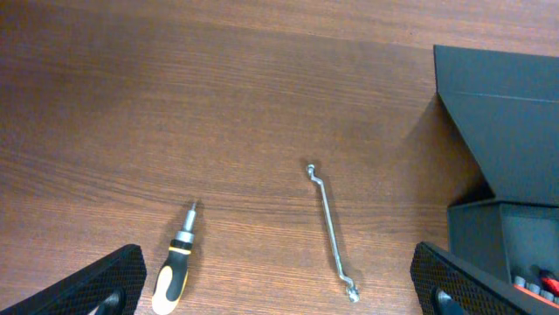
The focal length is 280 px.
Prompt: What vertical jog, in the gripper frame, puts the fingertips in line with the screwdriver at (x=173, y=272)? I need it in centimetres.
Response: In the end effector's frame, the vertical correction needed to align with the screwdriver at (x=173, y=272) is 16.7cm down.

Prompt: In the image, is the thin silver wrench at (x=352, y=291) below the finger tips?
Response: Yes.

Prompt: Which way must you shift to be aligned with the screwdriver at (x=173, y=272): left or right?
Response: Relative to my fingers, the screwdriver at (x=173, y=272) is on my left.

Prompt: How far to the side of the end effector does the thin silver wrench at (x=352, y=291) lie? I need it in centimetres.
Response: The lateral shift required before the jaws line up with the thin silver wrench at (x=352, y=291) is 8.2cm right.

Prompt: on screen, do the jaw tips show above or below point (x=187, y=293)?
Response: The jaw tips appear above point (x=187, y=293) in the picture.

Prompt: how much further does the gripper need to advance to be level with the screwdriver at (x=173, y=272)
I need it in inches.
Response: The forward offset of the screwdriver at (x=173, y=272) from the gripper's fingertips along the approach axis is 5.6in.

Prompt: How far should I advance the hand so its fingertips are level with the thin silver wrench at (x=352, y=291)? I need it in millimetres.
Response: The along-axis distance from the fingertips to the thin silver wrench at (x=352, y=291) works out to 148mm.

